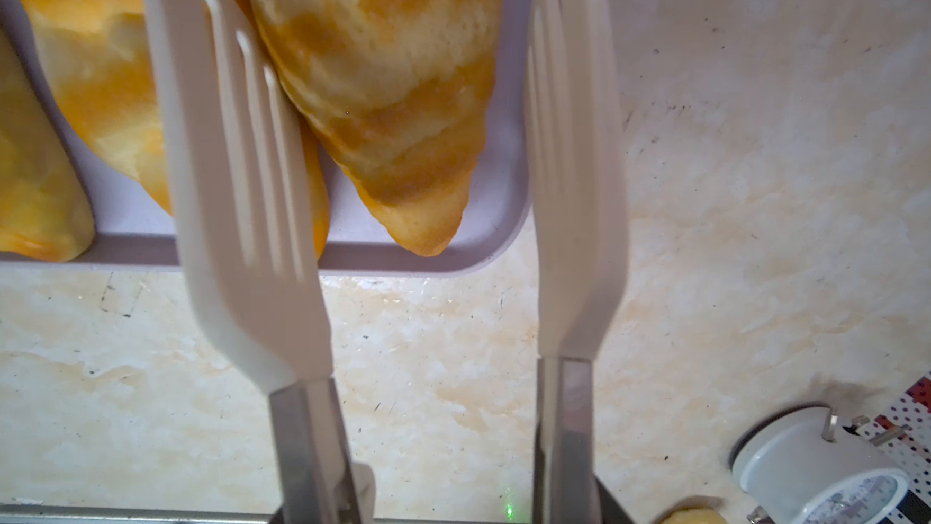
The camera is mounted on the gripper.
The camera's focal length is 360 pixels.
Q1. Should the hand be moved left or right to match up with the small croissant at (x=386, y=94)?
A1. left

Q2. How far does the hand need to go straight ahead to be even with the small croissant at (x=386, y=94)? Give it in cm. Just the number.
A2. 3.8

